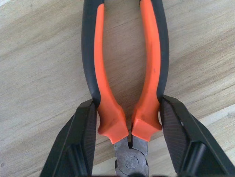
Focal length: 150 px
(1) In this picture, how far from the camera is the pliers seen at (151, 74)?
A. 9 centimeters
B. 14 centimeters
Solution: A
(2) Could you estimate how far pixel (93, 52) is from the camera?
A. 17 centimeters
B. 25 centimeters
C. 8 centimeters
D. 12 centimeters
Solution: C
(3) Depth estimate for pixel (169, 7), please.
A. 10 centimeters
B. 18 centimeters
Solution: A
(4) Pixel (94, 119) is it farther from camera than pixel (209, 110)?
A. No
B. Yes
Solution: A
